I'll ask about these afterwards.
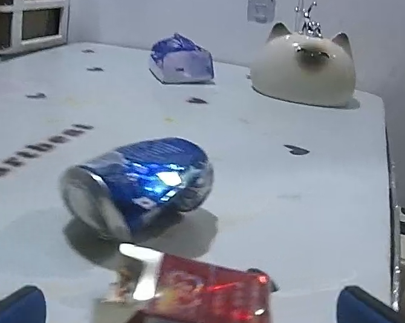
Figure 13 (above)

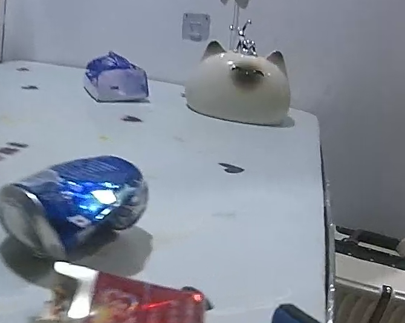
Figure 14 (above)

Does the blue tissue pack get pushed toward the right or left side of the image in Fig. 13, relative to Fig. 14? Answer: right
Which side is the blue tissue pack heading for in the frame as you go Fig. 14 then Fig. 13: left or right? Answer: right
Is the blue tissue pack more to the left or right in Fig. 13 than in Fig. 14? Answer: right
